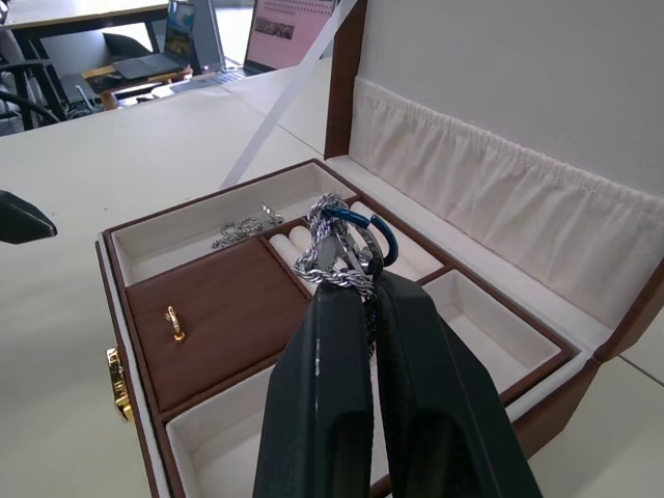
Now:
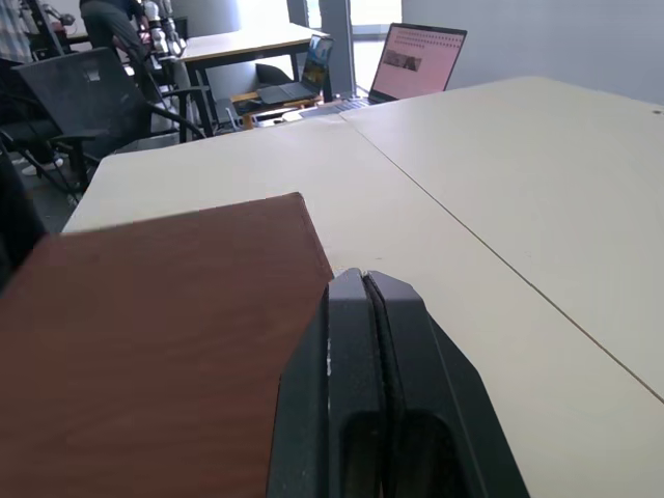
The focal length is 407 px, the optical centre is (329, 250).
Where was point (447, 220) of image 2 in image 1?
hidden
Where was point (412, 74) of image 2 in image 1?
[286, 42]
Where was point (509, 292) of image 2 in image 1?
hidden
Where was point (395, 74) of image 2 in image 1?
[269, 42]
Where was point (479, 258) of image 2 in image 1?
hidden
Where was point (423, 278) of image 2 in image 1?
hidden
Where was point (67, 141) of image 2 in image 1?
out of view
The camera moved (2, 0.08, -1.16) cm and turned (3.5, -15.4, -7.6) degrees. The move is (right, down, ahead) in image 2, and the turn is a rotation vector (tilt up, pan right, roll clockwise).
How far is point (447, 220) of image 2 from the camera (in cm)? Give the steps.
Match in image 1: hidden, so can't triangulate
Depth by eye ≈ 35.2 cm
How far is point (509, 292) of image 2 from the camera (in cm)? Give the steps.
Match in image 1: hidden, so can't triangulate
Depth by eye ≈ 26.7 cm
